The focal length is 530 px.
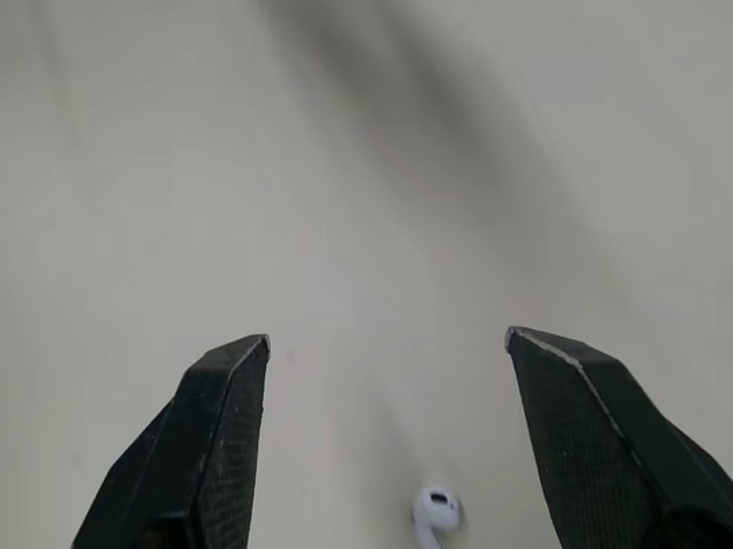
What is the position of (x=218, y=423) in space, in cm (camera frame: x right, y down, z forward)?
(-1.9, 1.9, 6.7)

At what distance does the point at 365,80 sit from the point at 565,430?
8.66 inches

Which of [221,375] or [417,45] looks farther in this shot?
[417,45]

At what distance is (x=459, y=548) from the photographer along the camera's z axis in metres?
0.168

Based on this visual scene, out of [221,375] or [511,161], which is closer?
[221,375]

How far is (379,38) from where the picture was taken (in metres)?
0.271

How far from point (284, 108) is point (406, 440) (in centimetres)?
16.4

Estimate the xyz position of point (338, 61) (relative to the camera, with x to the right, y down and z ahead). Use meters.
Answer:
(-0.014, -0.106, 0.266)

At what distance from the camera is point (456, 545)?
0.169 m

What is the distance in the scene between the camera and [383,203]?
0.235m

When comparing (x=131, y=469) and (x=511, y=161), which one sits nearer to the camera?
(x=131, y=469)

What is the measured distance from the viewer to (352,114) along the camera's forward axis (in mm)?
254

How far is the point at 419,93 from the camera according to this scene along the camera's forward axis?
0.258 metres

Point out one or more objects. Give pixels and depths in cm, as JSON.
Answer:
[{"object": "earbud", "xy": [433, 521], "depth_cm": 17.2}]

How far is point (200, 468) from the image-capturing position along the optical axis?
0.200ft

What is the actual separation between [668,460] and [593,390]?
1.3 cm

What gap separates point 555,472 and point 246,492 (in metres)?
0.049

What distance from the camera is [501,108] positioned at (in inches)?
9.99
